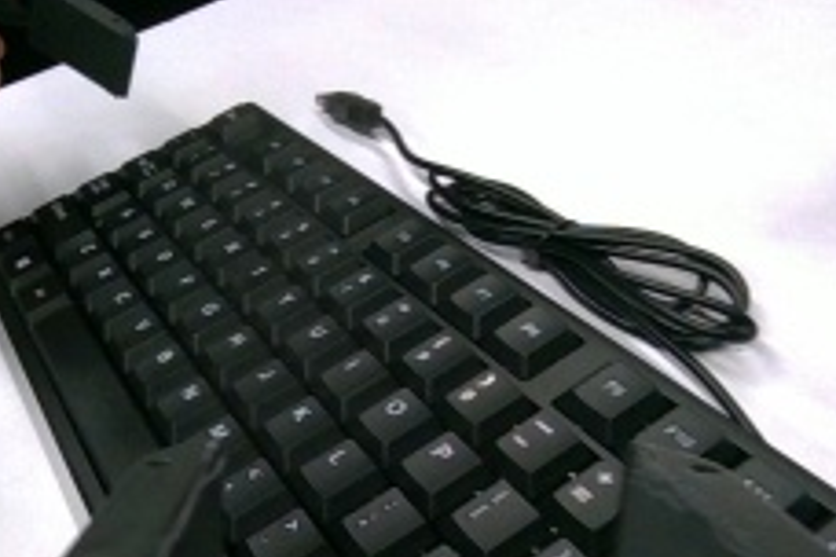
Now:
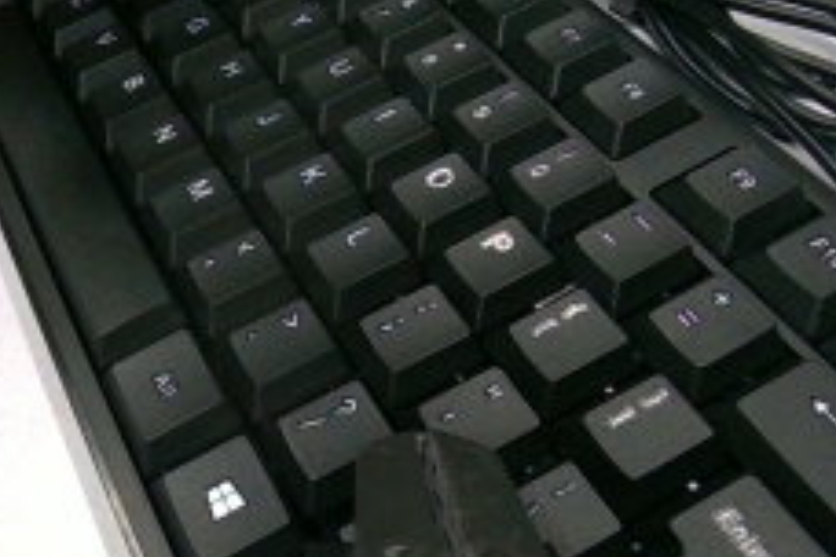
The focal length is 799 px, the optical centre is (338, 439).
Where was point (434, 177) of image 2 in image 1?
[391, 407]
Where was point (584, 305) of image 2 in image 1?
[507, 492]
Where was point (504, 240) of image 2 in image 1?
[445, 449]
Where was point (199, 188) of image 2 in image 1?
[218, 431]
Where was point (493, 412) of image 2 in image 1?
out of view
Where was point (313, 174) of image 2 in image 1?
[302, 412]
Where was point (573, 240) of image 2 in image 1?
[496, 444]
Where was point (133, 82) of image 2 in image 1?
[165, 355]
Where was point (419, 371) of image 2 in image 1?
[389, 553]
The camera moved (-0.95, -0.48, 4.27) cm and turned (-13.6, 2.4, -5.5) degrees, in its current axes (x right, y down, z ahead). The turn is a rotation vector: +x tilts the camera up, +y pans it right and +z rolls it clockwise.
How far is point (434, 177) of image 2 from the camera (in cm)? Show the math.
In image 1: (391, 407)
Lens distortion: small
Without the rotation = (391, 407) rotated by (13.6, -2.4, 5.5) degrees = (371, 216)
Parallax in x = 371 - 434 = -63 px
Pixels from centre = 371 - 338 = 33 px
Depth = (focal length * move right - pixels from centre * move ahead) / parallax = (799 * (-0.95) - 33 * 4.27) / (-63) = (-759.05 - 140.91) / (-63) = -899.96 / (-63) = 14.3 cm
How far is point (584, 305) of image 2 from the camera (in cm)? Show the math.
In image 1: (507, 492)
Lens distortion: small
Without the rotation = (507, 492) rotated by (13.6, -2.4, 5.5) degrees = (477, 316)
Parallax in x = 477 - 584 = -107 px
Pixels from centre = 477 - 338 = 139 px
Depth = (focal length * move right - pixels from centre * move ahead) / parallax = (799 * (-0.95) - 139 * 4.27) / (-107) = (-759.05 - 593.53) / (-107) = -1352.58 / (-107) = 12.6 cm
